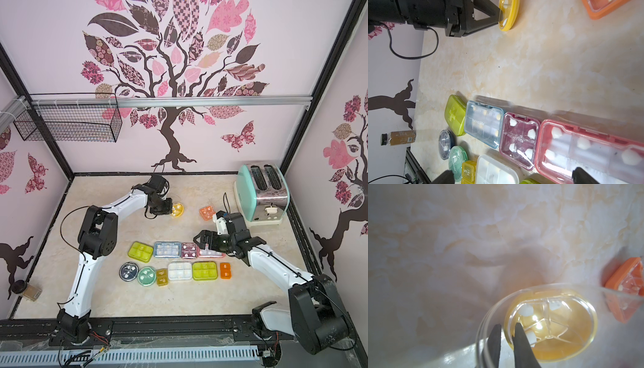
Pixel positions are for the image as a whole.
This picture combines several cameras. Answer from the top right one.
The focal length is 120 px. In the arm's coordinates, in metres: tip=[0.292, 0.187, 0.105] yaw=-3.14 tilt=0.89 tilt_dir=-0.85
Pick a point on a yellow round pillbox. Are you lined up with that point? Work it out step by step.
Yellow round pillbox: at (509, 16)
Where the gripper would land if lowered vertically: (554, 158)
Offset right in the picture ≈ -0.068 m
Offset up in the picture ≈ 0.221 m
Picture right, in the arm's axes = (cos(yaw), sin(yaw)) = (cos(-3.14), sin(-3.14)) = (-1.000, -0.002)
Picture up, in the arm's axes = (-sin(yaw), cos(yaw)) = (0.002, -1.000)
Move = offset right × picture right + offset up × picture up = -0.068 × (-1.000, -0.002) + 0.221 × (0.002, -1.000) = (0.068, -0.221) m
Target = tip + move = (0.292, 0.187) + (0.068, -0.221) = (0.360, -0.034) m
Length of the move = √(0.068² + (-0.221)²) = 0.231 m
Lined up (within 0.02 m)? 0.231 ≥ 0.02, so no
